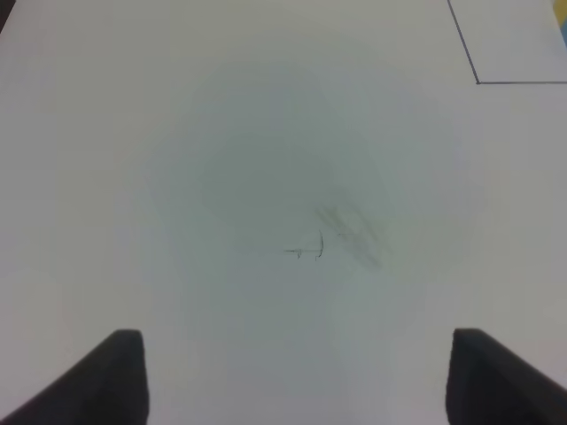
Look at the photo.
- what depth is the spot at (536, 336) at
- about 36.5 cm
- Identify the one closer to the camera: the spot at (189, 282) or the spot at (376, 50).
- the spot at (189, 282)
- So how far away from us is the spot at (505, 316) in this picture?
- about 37.3 cm
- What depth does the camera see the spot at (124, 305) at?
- about 37.3 cm
